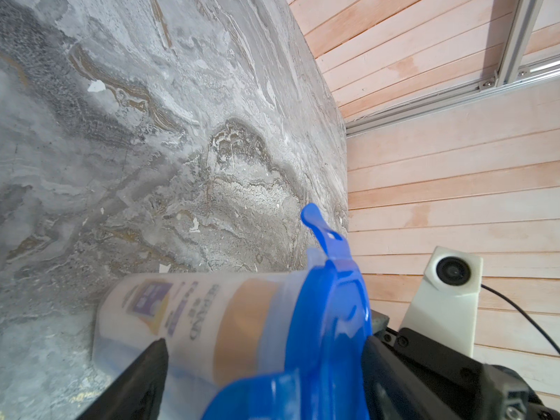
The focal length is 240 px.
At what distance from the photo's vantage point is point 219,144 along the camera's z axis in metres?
0.243

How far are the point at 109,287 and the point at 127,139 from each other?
0.096 meters

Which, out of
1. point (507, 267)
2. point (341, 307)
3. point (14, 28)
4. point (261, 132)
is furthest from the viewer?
point (507, 267)

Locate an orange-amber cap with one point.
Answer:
(244, 323)

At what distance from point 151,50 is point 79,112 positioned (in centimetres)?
8.2

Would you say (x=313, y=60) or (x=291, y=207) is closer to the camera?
(x=291, y=207)

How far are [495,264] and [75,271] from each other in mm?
752

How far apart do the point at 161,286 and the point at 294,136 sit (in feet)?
1.078

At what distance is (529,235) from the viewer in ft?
1.819

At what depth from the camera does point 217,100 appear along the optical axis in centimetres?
24.7

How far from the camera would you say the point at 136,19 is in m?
0.177

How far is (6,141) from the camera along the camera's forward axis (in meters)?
0.109

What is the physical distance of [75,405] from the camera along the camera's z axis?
0.399ft

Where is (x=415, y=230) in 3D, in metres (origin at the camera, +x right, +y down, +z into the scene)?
(0.360, 0.052, 0.661)

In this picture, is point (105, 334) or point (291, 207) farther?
point (291, 207)

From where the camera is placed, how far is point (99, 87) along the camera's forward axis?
149mm

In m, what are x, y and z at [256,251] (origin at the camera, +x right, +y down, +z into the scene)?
(-0.030, 0.047, 0.282)

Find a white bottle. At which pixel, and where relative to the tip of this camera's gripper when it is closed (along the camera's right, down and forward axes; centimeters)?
[166, 309], offset (-4.9, -0.7, 1.7)

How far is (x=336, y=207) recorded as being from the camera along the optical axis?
1.861ft
